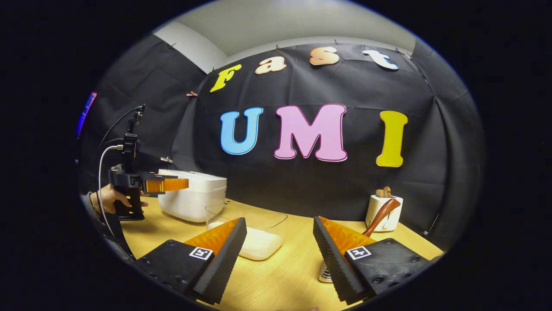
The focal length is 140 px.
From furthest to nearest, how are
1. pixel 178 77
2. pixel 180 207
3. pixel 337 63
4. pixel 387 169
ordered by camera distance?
pixel 178 77
pixel 337 63
pixel 387 169
pixel 180 207

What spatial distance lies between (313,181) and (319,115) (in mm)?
372

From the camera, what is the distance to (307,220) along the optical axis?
639mm

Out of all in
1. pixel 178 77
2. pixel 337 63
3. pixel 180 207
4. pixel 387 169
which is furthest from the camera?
pixel 178 77

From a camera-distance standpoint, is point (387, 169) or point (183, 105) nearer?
point (387, 169)

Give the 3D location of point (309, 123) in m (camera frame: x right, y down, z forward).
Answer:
(0.151, -0.202, 0.653)

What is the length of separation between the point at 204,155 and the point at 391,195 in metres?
1.192

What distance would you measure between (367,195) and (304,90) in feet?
2.321

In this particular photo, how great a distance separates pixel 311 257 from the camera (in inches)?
11.19

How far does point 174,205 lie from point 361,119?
0.887 m

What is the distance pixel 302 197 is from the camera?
694 mm

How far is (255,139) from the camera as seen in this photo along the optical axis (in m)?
0.756

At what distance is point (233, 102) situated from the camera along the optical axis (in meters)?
0.832

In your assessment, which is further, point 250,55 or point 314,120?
point 250,55

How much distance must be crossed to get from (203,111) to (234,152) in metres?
0.534

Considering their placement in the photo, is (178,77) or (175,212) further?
(178,77)

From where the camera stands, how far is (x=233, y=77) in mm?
881

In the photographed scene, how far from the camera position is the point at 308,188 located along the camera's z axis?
0.679 m

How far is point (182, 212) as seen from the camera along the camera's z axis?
36.8cm

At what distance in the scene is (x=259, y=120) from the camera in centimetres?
75.7

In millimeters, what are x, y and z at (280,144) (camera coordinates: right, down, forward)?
(9, -90, 713)

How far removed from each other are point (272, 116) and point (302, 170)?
363mm

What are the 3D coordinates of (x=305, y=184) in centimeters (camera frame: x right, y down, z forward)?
(13.5, 14.2, 68.3)
